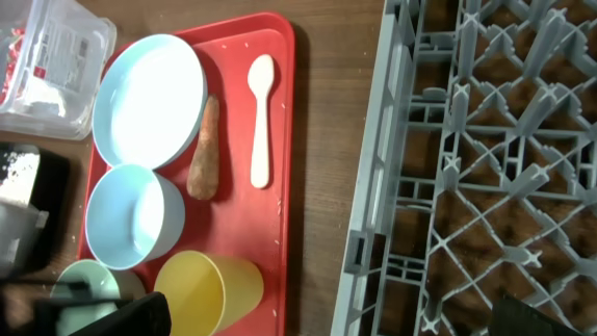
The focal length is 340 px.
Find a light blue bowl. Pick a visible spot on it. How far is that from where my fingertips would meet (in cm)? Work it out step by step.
Where the fingertips would meet: at (328, 310), depth ≈ 9.5 cm
Light blue bowl: at (135, 214), depth ≈ 42.3 cm
Ahead = object depth − fingertip depth = 42.3 − 9.5 = 32.8 cm
Right of the fingertips ≈ -24.4 cm
Down from the fingertips ≈ 0.1 cm
Total distance = √(ahead² + right² + down²) = √(32.8² + (-24.4)² + 0.1²) = 40.9 cm
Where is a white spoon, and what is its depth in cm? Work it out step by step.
Position in the image: (262, 71)
Opposite edges: (255, 186), (262, 55)
Apparent span = √((262 − 255)² + (186 − 55)²) = 131 px
Physical span ≈ 15.5 cm
Distance from the camera = focal length × physical span / apparent span = 340 × 15.5 / 131 = 40.2 cm
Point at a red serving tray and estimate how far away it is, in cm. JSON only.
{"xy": [236, 224], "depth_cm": 37.5}
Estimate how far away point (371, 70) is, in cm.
35.5
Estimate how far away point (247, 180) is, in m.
0.38
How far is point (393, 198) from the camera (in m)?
0.31
